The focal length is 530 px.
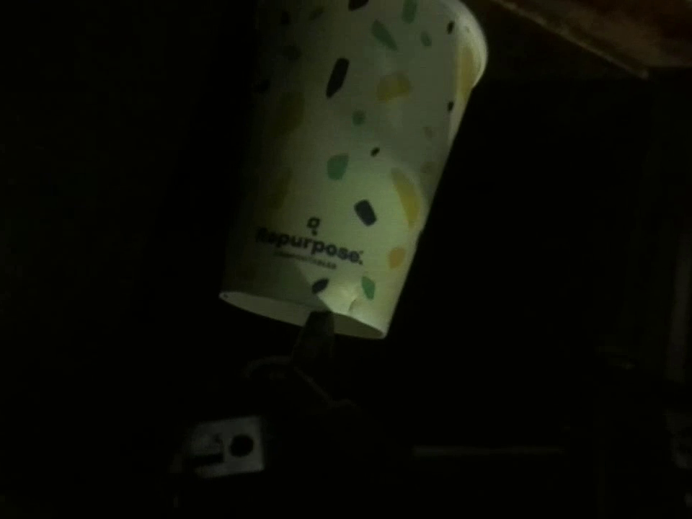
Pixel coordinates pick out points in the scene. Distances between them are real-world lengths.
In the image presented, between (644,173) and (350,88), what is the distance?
110mm

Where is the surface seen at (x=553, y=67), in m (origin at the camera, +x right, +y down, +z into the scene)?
(0.075, -0.070, 0.194)

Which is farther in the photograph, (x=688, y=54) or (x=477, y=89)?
(x=477, y=89)

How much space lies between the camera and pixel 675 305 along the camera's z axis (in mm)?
169

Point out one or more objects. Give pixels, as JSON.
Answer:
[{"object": "cup", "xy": [349, 169]}]

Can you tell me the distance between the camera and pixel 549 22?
177 mm

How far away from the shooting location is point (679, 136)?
18.3 centimetres

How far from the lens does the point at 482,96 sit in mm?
212

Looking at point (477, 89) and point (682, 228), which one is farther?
point (477, 89)

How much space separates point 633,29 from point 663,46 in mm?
14

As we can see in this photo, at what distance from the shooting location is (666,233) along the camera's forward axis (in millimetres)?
176

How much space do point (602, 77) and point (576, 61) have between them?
0.01 m

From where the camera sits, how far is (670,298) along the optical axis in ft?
0.56

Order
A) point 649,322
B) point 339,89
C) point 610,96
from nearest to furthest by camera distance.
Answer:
point 339,89 < point 649,322 < point 610,96

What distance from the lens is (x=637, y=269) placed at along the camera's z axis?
176mm

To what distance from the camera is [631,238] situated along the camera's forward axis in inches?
7.11

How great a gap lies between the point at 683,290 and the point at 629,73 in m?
0.08

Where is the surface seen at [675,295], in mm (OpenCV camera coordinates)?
(104, 11, 170)
